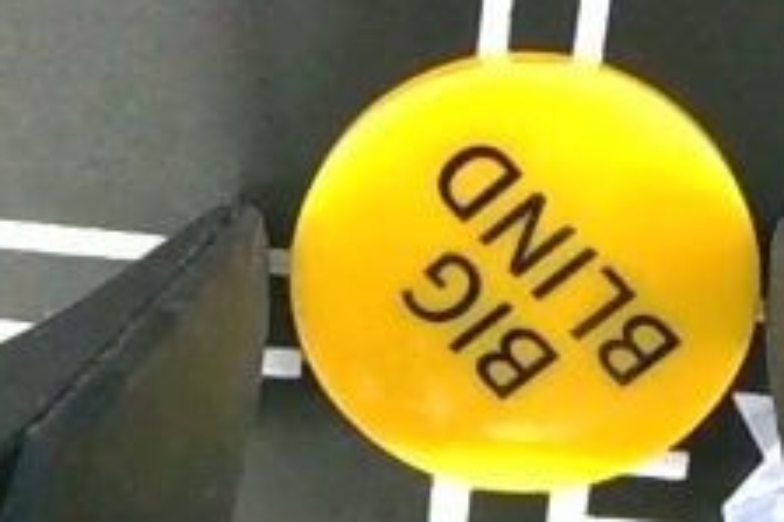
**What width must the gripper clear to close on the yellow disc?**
Width-wise, the yellow disc comes in at 4.7 cm.

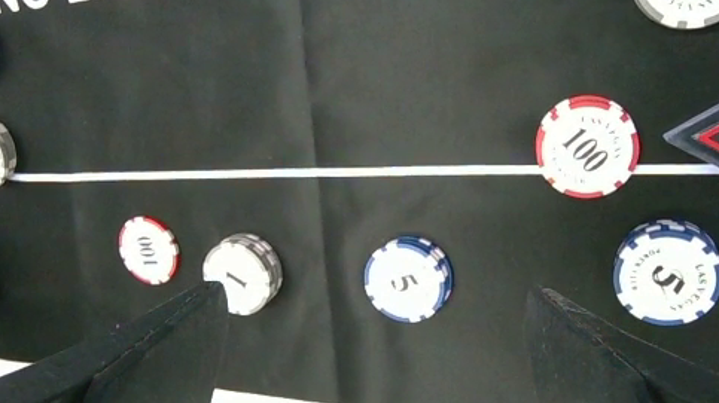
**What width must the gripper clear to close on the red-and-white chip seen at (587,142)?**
Width-wise, the red-and-white chip seen at (587,142) comes in at 4.0 cm.

